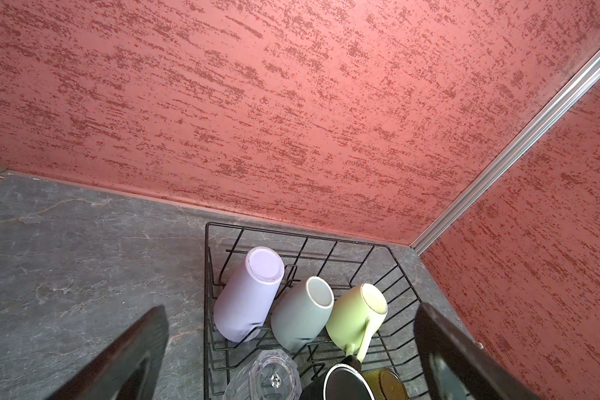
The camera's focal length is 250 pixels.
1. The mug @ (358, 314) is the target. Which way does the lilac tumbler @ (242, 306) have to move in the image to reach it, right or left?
right
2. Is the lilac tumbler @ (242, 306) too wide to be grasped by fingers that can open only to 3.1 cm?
yep
